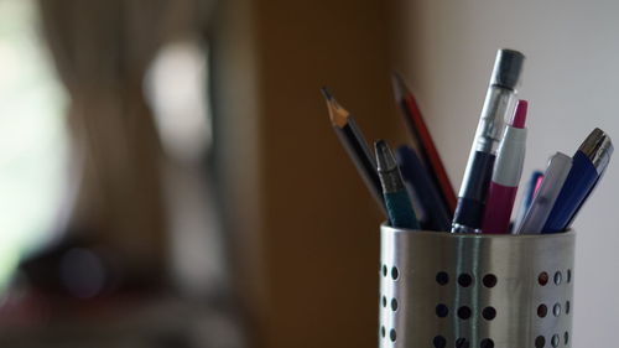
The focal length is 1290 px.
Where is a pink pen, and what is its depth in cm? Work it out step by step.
Location: (506, 174)
Edges: (493, 232), (523, 100)
Span in the image = sqrt((523 - 493)^2 + (232 - 100)^2) = 135 px
True span: about 5.4 cm
Depth = focal length * true span / span in the image = 1290 * 5.4 / 135 = 51.6 cm
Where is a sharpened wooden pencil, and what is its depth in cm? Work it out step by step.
Location: (424, 141)
Edges: (394, 73), (453, 211)
Span in the image = sqrt((453 - 394)^2 + (211 - 73)^2) = 150 px
True span: about 6.8 cm
Depth = focal length * true span / span in the image = 1290 * 6.8 / 150 = 58.5 cm
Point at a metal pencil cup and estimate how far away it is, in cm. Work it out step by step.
Location: (476, 290)
Edges: (381, 290), (572, 290)
Span in the image = 572 - 381 = 191 px
True span: about 7.4 cm
Depth = focal length * true span / span in the image = 1290 * 7.4 / 191 = 50.0 cm
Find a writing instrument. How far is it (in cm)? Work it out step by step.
Location: (487, 141)
Edges: (462, 232), (511, 50)
Span in the image = sqrt((511 - 462)^2 + (232 - 50)^2) = 188 px
True span: about 7.8 cm
Depth = focal length * true span / span in the image = 1290 * 7.8 / 188 = 53.5 cm
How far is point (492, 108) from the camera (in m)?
0.526
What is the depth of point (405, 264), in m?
0.513
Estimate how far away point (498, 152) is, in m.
0.523
